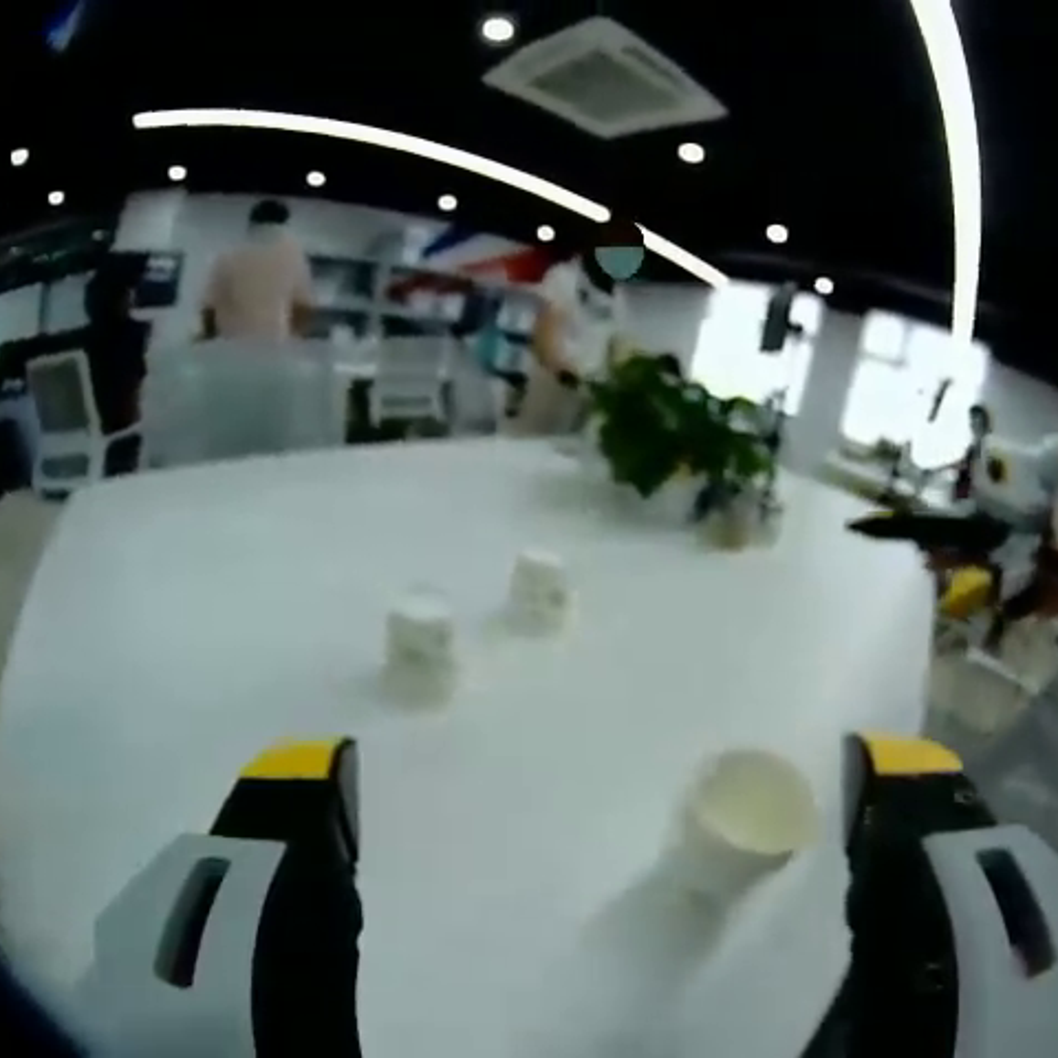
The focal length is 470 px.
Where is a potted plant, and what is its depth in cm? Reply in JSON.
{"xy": [673, 430], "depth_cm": 74.7}
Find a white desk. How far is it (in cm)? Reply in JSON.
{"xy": [232, 640], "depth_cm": 34.9}
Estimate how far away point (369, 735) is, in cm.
31.0
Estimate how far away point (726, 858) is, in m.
0.180
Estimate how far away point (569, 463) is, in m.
1.202
